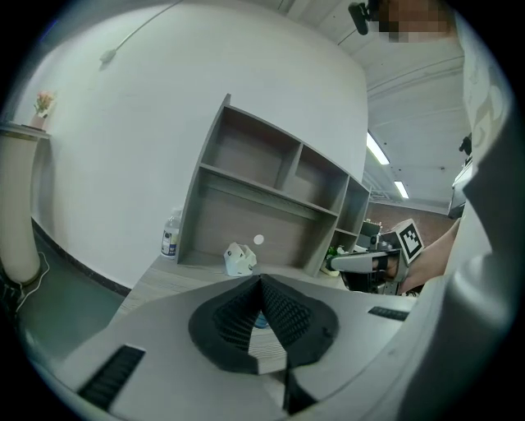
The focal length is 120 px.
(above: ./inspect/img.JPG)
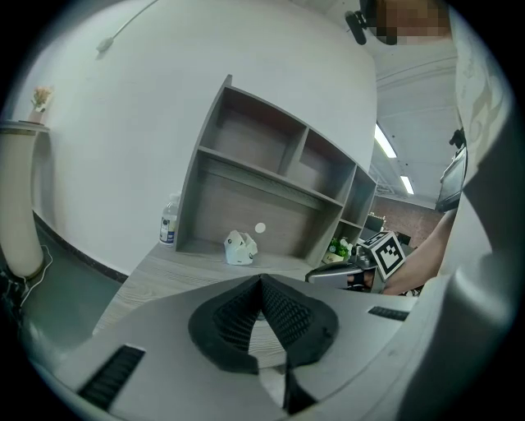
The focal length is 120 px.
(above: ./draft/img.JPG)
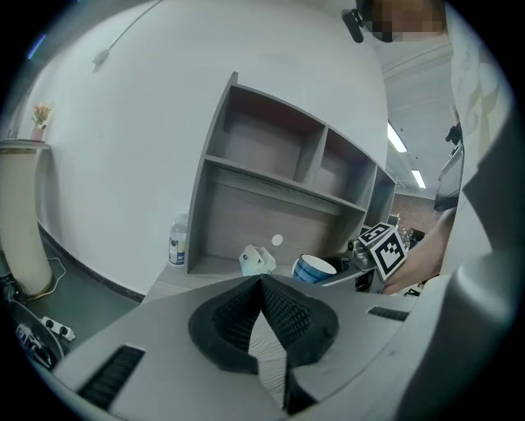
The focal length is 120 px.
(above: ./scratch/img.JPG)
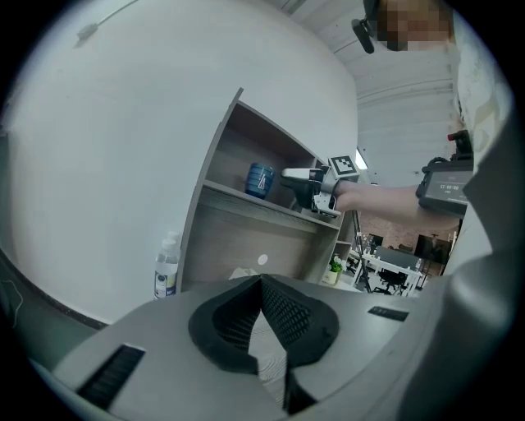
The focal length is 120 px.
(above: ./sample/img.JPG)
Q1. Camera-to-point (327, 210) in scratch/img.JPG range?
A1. 543 mm

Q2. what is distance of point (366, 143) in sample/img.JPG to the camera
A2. 1971 mm

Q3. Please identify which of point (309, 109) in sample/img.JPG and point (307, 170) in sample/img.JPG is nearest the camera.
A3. point (307, 170) in sample/img.JPG

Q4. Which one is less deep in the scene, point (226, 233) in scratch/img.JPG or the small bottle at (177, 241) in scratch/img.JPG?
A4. the small bottle at (177, 241) in scratch/img.JPG

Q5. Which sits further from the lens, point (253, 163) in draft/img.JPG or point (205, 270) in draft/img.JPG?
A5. point (253, 163) in draft/img.JPG

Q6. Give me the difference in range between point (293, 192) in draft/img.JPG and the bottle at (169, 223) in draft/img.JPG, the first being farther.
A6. 222 mm

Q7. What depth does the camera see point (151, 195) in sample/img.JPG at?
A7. 290 mm

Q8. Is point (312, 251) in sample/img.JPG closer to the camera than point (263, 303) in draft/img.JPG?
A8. no

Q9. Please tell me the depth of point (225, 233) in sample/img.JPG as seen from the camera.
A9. 423 mm

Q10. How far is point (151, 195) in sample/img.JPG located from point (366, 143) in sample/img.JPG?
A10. 3316 mm

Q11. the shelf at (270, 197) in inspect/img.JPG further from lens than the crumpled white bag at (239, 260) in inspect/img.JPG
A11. yes

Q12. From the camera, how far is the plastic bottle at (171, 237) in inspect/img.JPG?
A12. 352 mm

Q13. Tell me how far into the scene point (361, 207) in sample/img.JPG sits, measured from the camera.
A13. 231 mm

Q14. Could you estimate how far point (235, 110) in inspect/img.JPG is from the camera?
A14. 346 mm

